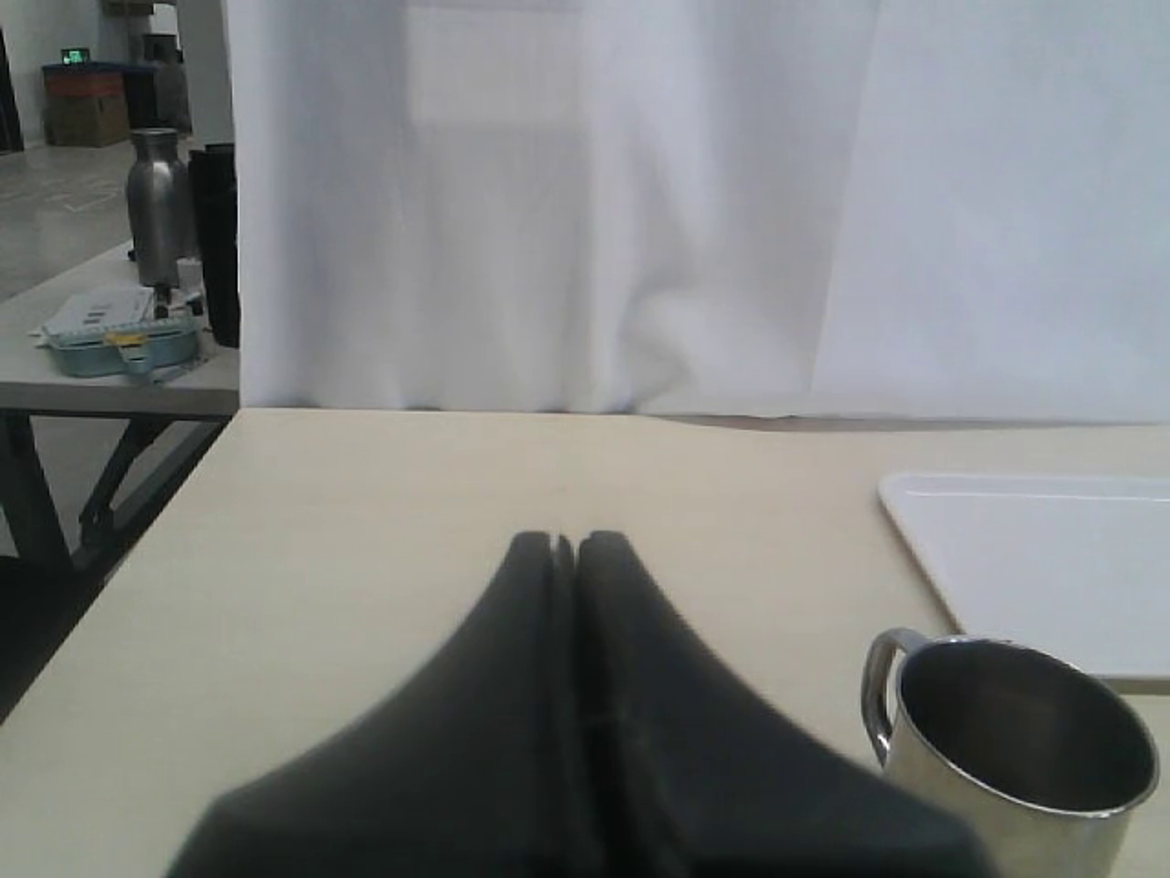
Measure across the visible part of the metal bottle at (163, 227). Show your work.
True span ~ 18.0 cm
Edge pixels: (149, 128), (171, 284)
Apparent span = sqrt((171 - 149)**2 + (284 - 128)**2) = 158 px
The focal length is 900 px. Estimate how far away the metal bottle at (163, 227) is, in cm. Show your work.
Distance = focal length * true span / apparent span = 900 * 18.0 / 158 = 102.5 cm
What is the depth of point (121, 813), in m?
0.373
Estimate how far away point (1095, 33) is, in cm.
60.3
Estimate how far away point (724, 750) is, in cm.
6.8
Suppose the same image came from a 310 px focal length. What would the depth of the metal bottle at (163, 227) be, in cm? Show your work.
Distance = focal length * true span / apparent span = 310 * 18.0 / 158 = 35.3 cm
